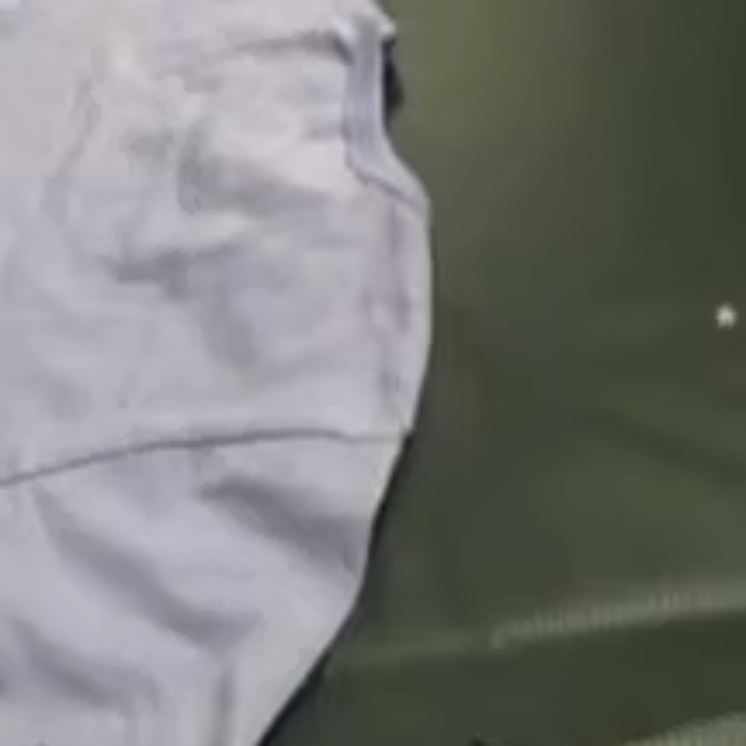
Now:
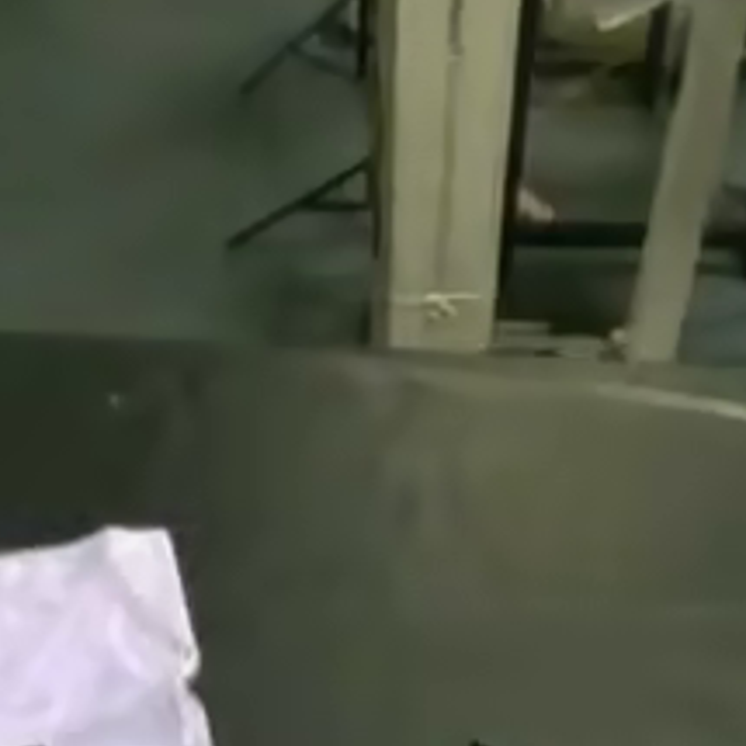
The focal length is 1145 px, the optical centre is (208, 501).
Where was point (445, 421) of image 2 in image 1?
out of view
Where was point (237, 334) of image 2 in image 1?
hidden
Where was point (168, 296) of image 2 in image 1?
hidden
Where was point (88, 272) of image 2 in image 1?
hidden
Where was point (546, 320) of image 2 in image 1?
hidden
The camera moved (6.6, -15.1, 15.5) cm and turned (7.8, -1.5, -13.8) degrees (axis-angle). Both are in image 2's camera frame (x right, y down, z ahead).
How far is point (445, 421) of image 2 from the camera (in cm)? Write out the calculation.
Same point in image 1: out of view, so can't triangulate
Estimated depth ≈ 45.7 cm
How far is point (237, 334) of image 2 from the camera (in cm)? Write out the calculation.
Same point in image 1: hidden, so can't triangulate
Estimated depth ≈ 211.4 cm
